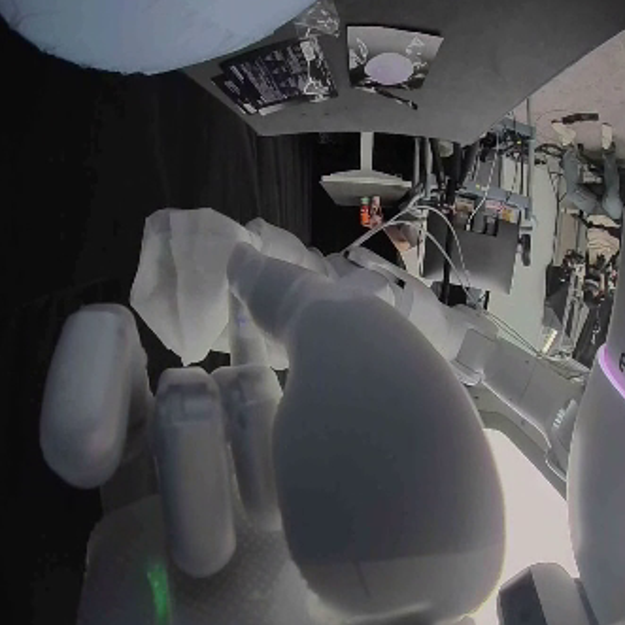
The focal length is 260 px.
(1) Tell me the distance from the viewpoint to the point at column 104, row 206. Tell me briefly.
Solution: Roughly 515 millimetres from the viewpoint.
(2) Tell me the distance from the viewpoint to the point at column 363, row 67. Tell me briefly.
Solution: Roughly 368 millimetres from the viewpoint.
(3) Tell me the distance from the viewpoint to the point at column 242, row 68. Tell me briefly.
Solution: Roughly 359 millimetres from the viewpoint.
